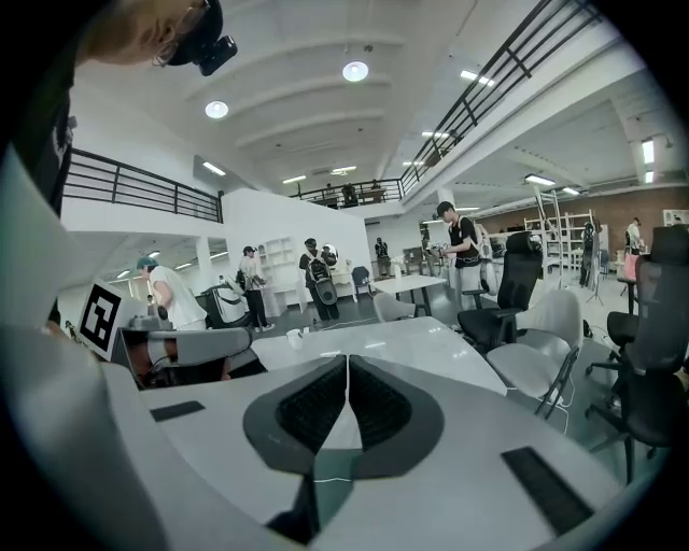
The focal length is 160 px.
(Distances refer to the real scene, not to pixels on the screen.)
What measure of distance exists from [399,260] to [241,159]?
726.9 centimetres

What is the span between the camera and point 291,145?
18.002ft

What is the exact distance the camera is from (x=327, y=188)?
5651mm

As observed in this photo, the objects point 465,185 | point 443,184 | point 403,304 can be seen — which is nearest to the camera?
point 403,304

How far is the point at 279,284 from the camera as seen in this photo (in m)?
4.288

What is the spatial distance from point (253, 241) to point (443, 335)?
15.737 ft

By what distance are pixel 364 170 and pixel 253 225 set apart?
6900 mm

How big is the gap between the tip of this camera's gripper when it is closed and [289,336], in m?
0.799

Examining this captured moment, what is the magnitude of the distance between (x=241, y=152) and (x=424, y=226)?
326.48 inches

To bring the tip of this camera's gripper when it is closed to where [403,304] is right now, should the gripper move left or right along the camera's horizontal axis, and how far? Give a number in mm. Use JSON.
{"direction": "right", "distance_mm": 530}

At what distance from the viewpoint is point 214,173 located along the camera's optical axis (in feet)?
16.158

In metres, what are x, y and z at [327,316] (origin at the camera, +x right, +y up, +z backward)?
(-0.391, -0.796, -3.193)

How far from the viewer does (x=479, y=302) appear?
1.383 meters

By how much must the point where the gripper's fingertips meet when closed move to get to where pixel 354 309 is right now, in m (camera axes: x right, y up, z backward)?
(0.169, -0.661, -3.453)

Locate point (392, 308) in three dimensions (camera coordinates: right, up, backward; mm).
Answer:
(404, -280, -1423)

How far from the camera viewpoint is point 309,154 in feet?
20.646

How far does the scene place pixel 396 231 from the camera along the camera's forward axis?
21.909 ft

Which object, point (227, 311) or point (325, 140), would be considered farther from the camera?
point (325, 140)

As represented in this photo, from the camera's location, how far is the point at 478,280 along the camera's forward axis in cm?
170.0

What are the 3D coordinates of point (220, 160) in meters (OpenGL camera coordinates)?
(-4.260, 3.901, -3.940)

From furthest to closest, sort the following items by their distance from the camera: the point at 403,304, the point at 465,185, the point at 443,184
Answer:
the point at 465,185 → the point at 443,184 → the point at 403,304

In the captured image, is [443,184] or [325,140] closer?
[443,184]

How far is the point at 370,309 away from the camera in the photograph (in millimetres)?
3395

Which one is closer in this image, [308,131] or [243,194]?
[243,194]

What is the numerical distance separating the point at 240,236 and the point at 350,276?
10.961ft

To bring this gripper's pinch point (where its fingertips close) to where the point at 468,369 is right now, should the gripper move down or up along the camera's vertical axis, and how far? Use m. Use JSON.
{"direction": "down", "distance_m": 0.271}

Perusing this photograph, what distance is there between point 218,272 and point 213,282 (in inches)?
128.05
